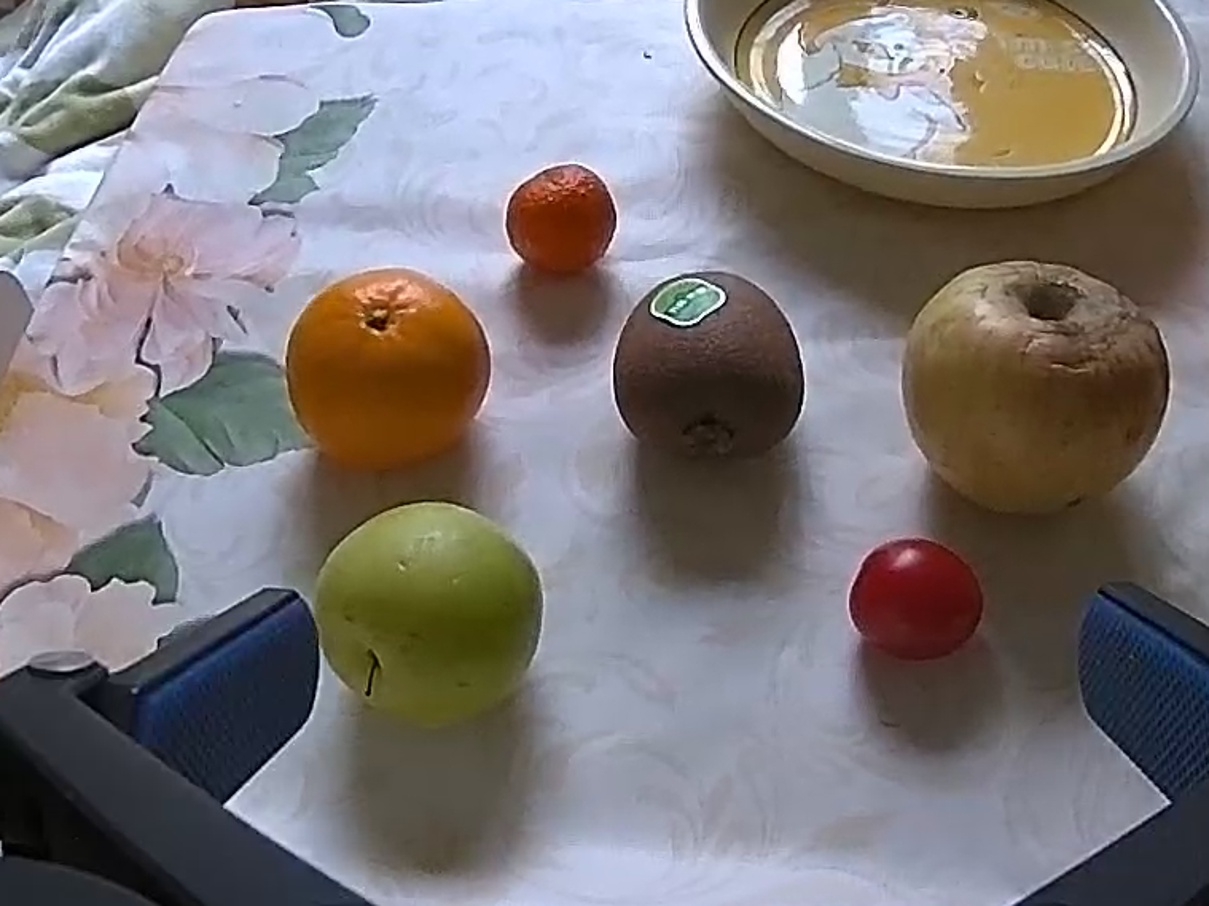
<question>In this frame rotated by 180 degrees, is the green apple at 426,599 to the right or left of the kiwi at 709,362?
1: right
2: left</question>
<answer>1</answer>
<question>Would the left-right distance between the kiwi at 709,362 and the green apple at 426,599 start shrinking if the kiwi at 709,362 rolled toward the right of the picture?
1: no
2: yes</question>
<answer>1</answer>
